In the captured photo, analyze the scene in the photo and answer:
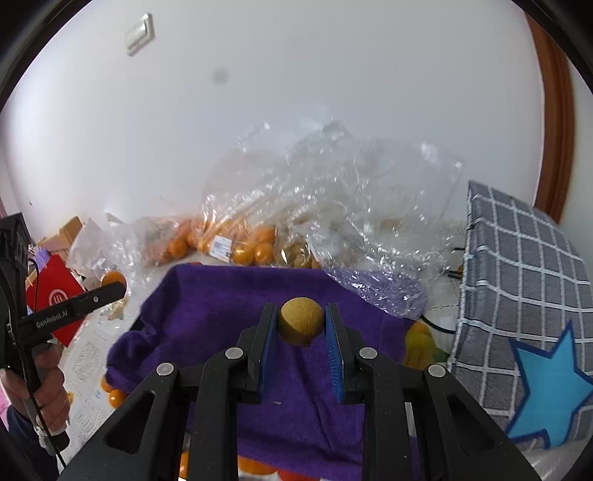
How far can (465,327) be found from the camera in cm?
17.2

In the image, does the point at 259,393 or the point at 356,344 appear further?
the point at 356,344

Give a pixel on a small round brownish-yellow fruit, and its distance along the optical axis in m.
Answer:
(300, 320), 0.110 m

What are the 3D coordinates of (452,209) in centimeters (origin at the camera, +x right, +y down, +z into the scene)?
(28.8, -8.0, 36.0)

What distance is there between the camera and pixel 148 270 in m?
0.36

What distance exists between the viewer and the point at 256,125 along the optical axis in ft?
1.14

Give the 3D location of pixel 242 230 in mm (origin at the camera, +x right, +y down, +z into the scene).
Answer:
(-97, -35, 369)

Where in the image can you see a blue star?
(545, 377)

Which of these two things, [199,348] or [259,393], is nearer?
[259,393]

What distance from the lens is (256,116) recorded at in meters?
0.34

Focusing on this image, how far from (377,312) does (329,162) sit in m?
0.21

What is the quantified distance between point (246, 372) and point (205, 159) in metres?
0.44

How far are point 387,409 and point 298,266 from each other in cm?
26.4

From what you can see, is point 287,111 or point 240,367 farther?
point 287,111

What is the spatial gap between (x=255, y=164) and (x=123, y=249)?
0.915 feet

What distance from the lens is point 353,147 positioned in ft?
1.04

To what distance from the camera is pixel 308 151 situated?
1.075ft

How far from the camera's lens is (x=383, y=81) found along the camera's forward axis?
263mm

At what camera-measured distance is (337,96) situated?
0.967 ft
